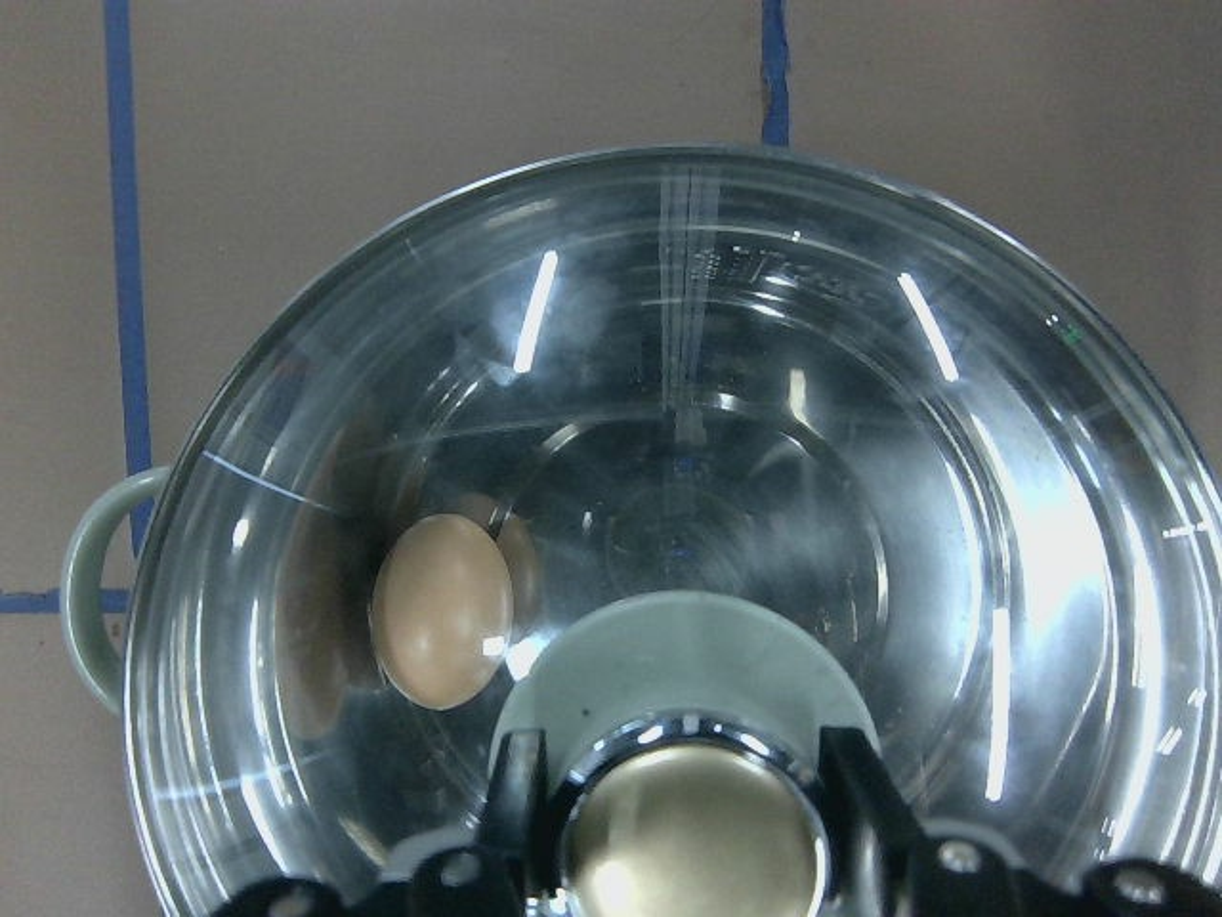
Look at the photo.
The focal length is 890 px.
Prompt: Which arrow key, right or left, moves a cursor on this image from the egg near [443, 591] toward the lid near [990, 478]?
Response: Right

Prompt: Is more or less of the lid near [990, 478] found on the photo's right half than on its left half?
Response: More

